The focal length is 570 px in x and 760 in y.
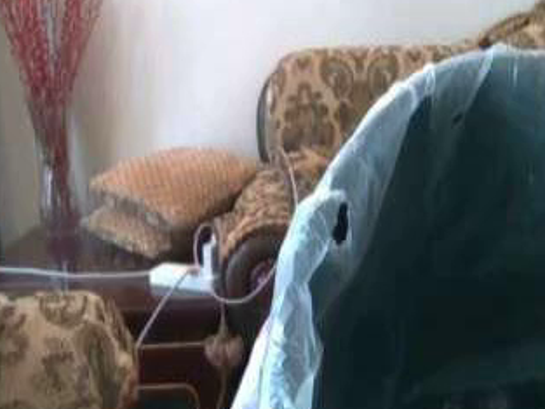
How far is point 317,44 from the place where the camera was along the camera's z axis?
2150 millimetres

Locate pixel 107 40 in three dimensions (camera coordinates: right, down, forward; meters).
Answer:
(-0.631, -0.462, 2.148)

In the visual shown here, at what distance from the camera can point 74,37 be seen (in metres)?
2.06

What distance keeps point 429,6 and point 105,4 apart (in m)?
1.19

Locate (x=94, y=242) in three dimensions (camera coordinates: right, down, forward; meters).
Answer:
(-0.599, 0.097, 1.857)

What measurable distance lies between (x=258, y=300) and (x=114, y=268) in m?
0.55

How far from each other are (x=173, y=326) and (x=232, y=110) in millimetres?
908

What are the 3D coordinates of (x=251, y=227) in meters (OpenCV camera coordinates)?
(-0.053, 0.042, 1.351)

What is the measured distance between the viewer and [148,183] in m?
1.73

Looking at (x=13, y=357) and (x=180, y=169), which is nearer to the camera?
(x=13, y=357)

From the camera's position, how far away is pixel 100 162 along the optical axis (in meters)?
2.19

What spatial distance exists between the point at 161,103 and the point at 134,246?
2.016 feet

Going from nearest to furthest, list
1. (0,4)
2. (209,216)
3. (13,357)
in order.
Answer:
(13,357) < (209,216) < (0,4)

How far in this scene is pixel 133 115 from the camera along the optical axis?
2.18 m

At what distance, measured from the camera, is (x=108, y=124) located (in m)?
2.18

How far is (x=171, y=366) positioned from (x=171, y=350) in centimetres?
3.2

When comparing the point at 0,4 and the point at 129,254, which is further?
the point at 0,4

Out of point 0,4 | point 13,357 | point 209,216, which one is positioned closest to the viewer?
point 13,357

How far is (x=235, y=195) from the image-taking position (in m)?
1.79

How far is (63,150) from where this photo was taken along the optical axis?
2.04m

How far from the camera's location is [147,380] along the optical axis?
1446 millimetres

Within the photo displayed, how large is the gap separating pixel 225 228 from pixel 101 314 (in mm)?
521
